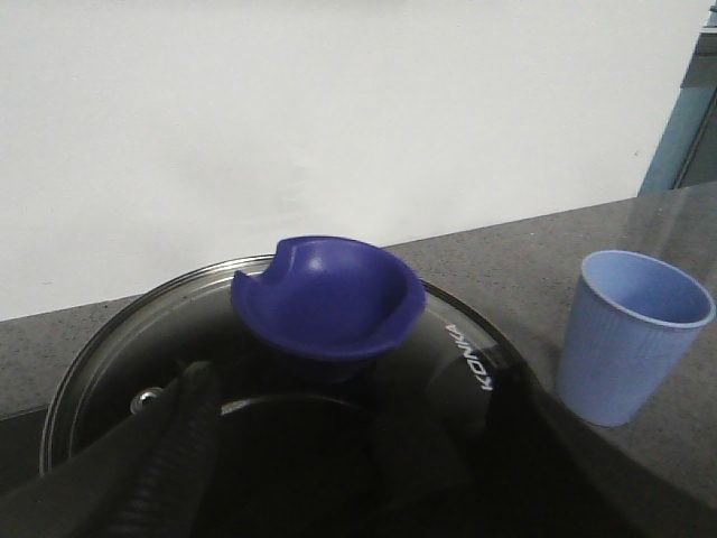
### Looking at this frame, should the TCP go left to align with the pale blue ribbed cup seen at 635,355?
no

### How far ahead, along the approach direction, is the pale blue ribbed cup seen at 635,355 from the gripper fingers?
0.201 metres forward.

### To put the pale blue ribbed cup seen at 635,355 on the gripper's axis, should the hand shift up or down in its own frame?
Down.

